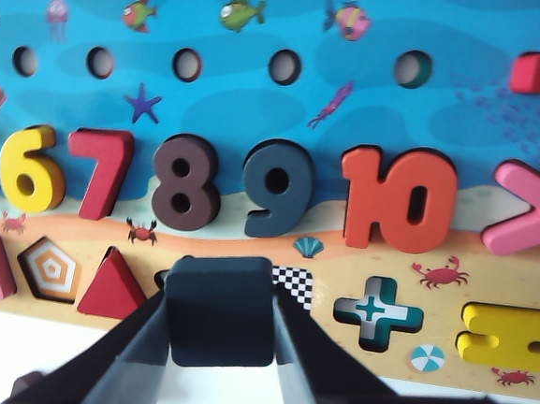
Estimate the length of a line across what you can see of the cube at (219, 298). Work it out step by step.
Actual span ≈ 3.0 cm
Endpoints: (219, 258), (219, 366)
Apparent span = 366 - 258 = 108 px
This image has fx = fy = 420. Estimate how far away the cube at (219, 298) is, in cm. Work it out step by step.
Distance from the camera = focal length * actual span / apparent span = 420 * 3.0 / 108 = 11.7 cm
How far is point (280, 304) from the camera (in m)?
0.106
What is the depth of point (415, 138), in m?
0.177
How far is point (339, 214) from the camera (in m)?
0.193
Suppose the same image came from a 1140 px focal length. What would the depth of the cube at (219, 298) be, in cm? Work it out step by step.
Distance from the camera = focal length * actual span / apparent span = 1140 * 3.0 / 108 = 31.7 cm
